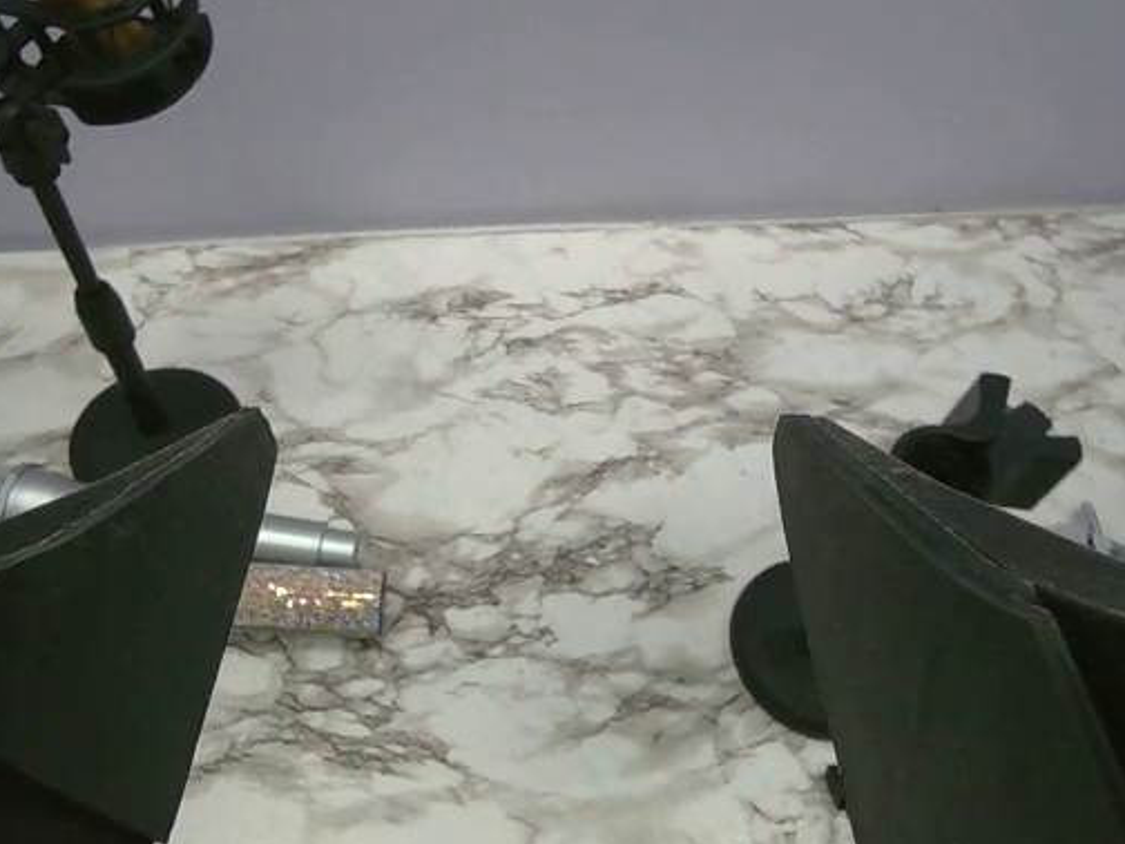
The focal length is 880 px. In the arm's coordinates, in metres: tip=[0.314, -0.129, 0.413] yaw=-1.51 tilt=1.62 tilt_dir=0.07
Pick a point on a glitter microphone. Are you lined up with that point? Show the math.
Glitter microphone: at (302, 601)
Where the gripper would land if it went straight down: below the image
Gap right in the image ~ -0.098 m
Gap up in the image ~ 0.132 m
Image right, in the arm's axes = (cos(yaw), sin(yaw)) = (cos(-1.51), sin(-1.51)) = (0.061, -0.998)
Image up, in the arm's axes = (-sin(yaw), cos(yaw)) = (0.998, 0.061)
Move = gap right * image right + gap up * image up = -0.098 * (0.061, -0.998) + 0.132 * (0.998, 0.061) = (0.126, 0.106) m
New position = tip + move = (0.314, -0.129) + (0.126, 0.106) = (0.440, -0.023) m
Length of the move = sqrt(0.126**2 + 0.106**2) = 0.165 m
Lined up (within 0.02 m)? 0.165 >= 0.02, so no
